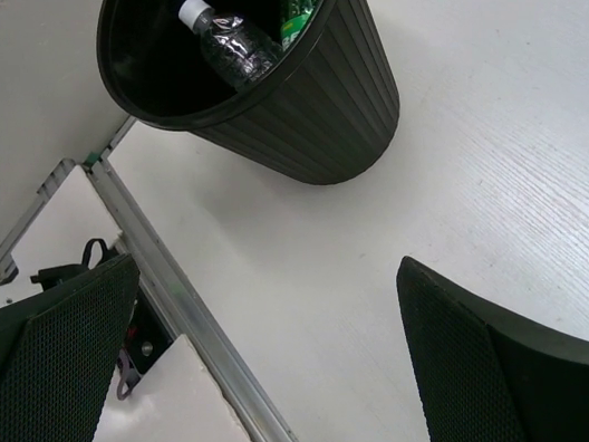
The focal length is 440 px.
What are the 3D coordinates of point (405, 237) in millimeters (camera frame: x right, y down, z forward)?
(126, 18, 500)

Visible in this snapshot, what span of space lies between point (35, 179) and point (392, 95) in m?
0.661

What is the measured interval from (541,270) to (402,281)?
0.357m

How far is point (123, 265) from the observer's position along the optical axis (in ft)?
0.450

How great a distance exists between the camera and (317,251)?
1.782ft

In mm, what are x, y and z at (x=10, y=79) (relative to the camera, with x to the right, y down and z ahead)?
(-430, -214, 642)

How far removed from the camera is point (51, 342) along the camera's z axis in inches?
3.72

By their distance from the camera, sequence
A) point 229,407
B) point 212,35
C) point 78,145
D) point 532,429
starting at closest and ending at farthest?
1. point 532,429
2. point 212,35
3. point 229,407
4. point 78,145

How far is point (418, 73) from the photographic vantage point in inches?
20.98

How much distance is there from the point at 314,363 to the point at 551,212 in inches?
11.95

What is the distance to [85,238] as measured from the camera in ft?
2.393

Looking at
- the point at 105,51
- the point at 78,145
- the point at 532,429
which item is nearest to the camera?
the point at 532,429

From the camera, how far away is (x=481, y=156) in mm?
481

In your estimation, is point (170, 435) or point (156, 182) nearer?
point (170, 435)

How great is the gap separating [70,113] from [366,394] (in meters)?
0.656

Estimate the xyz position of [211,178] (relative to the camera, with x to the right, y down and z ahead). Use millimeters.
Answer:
(-123, -63, 641)

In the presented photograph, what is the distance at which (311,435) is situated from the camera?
19.71 inches

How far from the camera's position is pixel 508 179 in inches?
18.29

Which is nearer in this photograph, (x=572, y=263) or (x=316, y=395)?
(x=572, y=263)

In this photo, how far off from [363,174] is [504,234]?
173mm

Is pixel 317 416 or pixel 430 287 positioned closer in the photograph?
pixel 430 287

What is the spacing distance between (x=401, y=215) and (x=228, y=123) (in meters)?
0.266

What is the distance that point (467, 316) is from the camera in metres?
0.094
